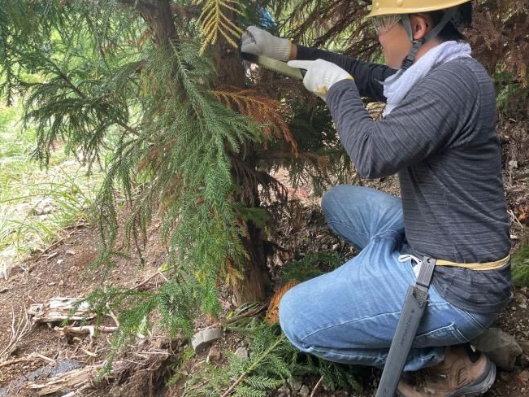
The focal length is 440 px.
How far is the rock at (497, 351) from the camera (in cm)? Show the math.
Opposite edges: (477, 337), (514, 368)
Real span ≈ 23.4 cm
Apparent span = sqrt((514 - 477)^2 + (368 - 337)^2) = 48 px
Depth = focal length * real span / apparent span = 440 * 23.4 / 48 = 214.5 cm
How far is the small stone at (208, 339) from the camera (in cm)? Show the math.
Opposite edges: (191, 345), (221, 328)
Real span ≈ 19.6 cm
Apparent span = sqrt((221 - 191)^2 + (345 - 328)^2) = 34 px
Depth = focal length * real span / apparent span = 440 * 19.6 / 34 = 253.6 cm
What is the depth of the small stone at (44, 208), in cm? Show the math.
Opposite edges: (31, 208), (54, 208)
Real span ≈ 24.0 cm
Apparent span = 54 - 31 = 23 px
Depth = focal length * real span / apparent span = 440 * 24.0 / 23 = 459.1 cm
